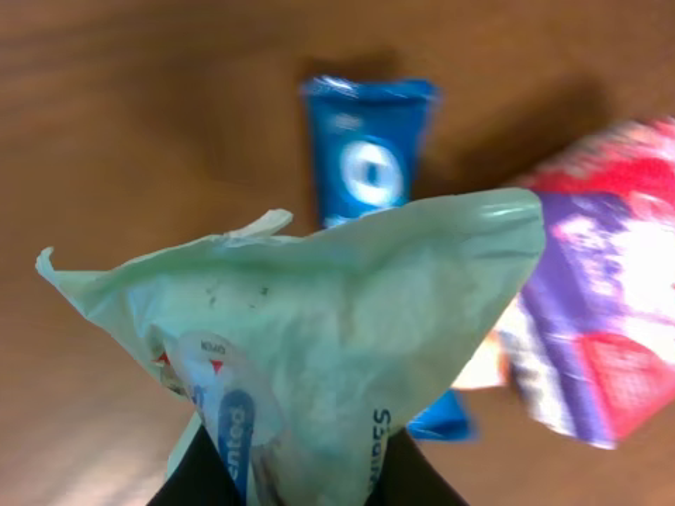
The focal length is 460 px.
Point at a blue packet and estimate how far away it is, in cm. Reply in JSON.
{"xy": [367, 114], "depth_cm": 21.8}
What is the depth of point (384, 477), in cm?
6.0
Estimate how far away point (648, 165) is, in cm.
22.2
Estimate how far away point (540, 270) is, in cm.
21.4
